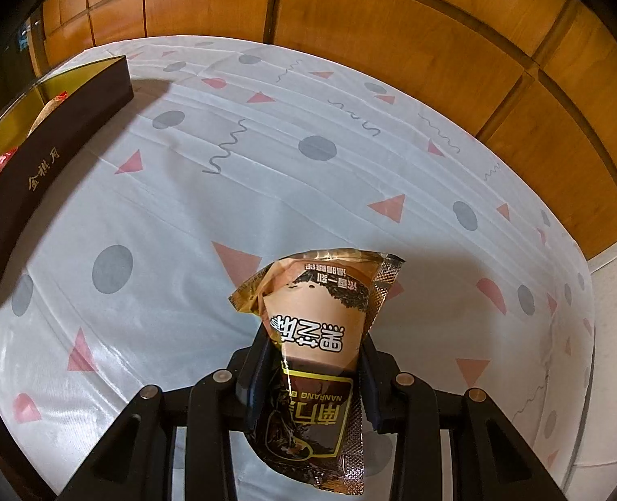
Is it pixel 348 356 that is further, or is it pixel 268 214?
pixel 268 214

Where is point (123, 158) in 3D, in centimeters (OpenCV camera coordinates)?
(-14.8, -7.6, 14.9)

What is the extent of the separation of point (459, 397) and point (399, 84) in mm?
388

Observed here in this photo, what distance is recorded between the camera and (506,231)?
0.646ft

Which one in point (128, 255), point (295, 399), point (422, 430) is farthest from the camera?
point (128, 255)

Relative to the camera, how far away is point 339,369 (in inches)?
3.47

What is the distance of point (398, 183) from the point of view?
18.5cm

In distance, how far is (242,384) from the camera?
7.1 cm

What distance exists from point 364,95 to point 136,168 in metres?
0.25

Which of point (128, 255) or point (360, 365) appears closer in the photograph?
point (360, 365)

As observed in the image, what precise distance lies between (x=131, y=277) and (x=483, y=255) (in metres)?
0.26

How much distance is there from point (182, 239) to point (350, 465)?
0.470ft

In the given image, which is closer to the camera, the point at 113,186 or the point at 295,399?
the point at 295,399

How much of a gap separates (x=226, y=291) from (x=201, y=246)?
31 mm

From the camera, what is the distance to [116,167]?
5.69 inches

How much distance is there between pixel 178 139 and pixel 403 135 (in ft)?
0.68

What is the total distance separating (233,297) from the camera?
109mm

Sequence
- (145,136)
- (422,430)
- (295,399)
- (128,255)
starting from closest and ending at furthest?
(422,430) → (295,399) → (128,255) → (145,136)

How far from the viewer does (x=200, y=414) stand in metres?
0.06

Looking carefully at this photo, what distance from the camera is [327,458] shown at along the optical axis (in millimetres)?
74

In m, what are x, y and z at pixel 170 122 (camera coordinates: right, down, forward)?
(-0.121, -0.114, 0.174)

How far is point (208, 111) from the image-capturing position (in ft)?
0.61

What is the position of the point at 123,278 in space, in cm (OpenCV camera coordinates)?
(-10.5, 1.4, 11.3)
